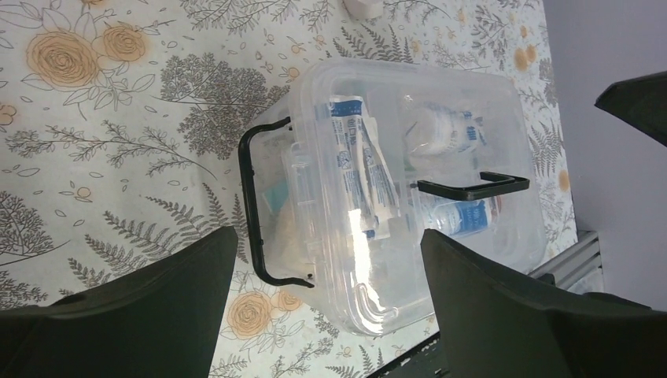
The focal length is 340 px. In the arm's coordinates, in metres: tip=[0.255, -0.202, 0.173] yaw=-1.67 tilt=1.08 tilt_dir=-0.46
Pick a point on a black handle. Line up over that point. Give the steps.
Black handle: at (506, 184)
Spot straight below the gripper: (255, 231)
Offset right in the image: about 0.132 m
Offset up in the image: about 0.030 m
Image right, in the arm's axes = (cos(yaw), sin(yaw)) = (cos(-1.67), sin(-1.67)) = (-0.099, -0.995)
Image up, in the arm's axes = (-sin(yaw), cos(yaw)) = (0.995, -0.099)
Move = offset right * image right + offset up * image up = 0.132 * (-0.099, -0.995) + 0.030 * (0.995, -0.099) = (0.017, -0.134) m
Goal = tip + move = (0.255, -0.202) + (0.017, -0.134) = (0.272, -0.336) m
Distance to move = sqrt(0.017^2 + (-0.134)^2) = 0.135 m
Lined up to begin with (within 0.02 m)? 0.135 >= 0.02, so no
